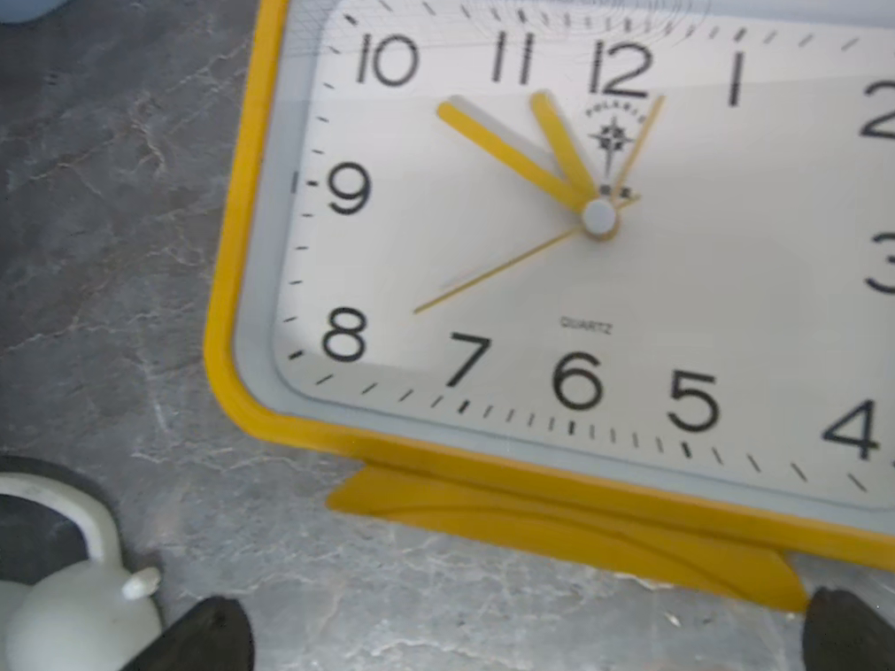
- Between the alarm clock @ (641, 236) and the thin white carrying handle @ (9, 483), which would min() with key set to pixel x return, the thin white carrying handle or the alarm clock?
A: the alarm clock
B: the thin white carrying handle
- B
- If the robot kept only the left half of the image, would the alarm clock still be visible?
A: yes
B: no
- B
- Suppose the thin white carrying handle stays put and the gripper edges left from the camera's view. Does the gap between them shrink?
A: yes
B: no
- A
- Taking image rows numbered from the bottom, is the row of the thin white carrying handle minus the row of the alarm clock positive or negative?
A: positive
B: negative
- B
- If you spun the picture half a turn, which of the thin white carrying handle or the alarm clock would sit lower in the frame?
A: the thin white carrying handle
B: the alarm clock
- B
